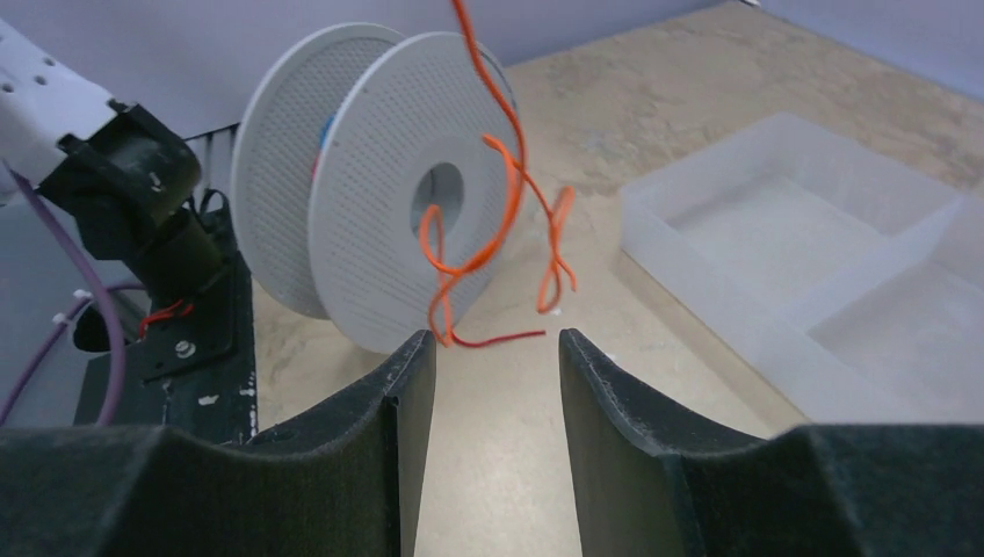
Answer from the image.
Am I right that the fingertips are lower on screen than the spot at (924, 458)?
no
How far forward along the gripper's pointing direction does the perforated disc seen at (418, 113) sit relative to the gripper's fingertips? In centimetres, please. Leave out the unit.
16.1
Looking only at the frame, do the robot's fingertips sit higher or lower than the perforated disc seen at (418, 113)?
lower
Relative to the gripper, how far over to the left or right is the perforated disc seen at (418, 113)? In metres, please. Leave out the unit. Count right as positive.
-0.043
